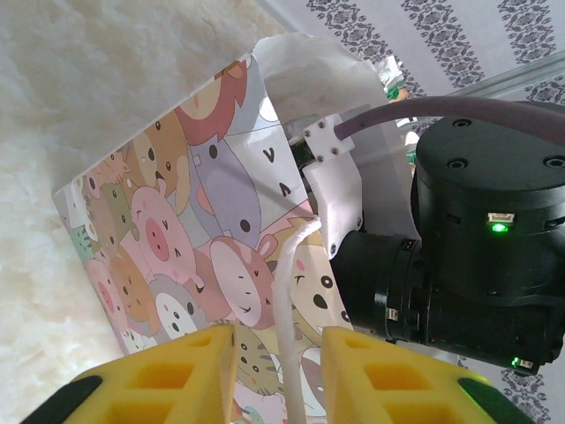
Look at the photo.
pixel 303,243 depth:
15.0 cm.
pixel 278,213 z-depth:
14.8 cm.
farther-by pixel 40,297 vs pixel 453,239:
16.1 cm.
pixel 95,272 z distance from camera:
30.6 cm.
camera-to-pixel 342,258 distance:
19.4 cm.
